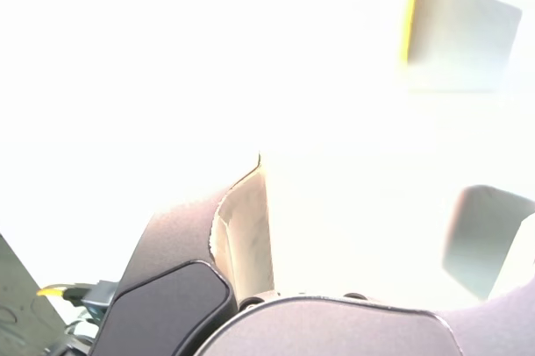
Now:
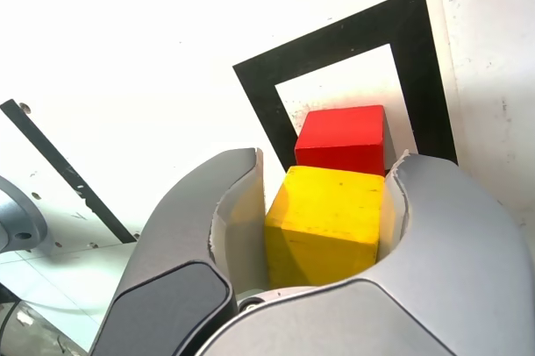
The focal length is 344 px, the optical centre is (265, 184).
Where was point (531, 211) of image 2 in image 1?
out of view
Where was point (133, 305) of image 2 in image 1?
on the gripper
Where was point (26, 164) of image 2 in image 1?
hidden
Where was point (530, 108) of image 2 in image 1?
out of view
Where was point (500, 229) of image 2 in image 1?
out of view
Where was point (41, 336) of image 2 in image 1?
out of view
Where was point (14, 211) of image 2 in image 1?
hidden
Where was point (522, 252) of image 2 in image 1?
out of view
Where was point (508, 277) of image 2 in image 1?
out of view
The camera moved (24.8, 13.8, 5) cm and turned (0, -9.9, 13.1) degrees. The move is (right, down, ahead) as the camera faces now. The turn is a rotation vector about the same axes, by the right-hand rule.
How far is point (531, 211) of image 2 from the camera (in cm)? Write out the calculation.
In image 1: out of view, so can't triangulate
Depth by eye: about 19.2 cm
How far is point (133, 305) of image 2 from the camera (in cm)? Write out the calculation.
In image 1: it moves with the camera, so can't triangulate
Depth by eye: about 6.8 cm
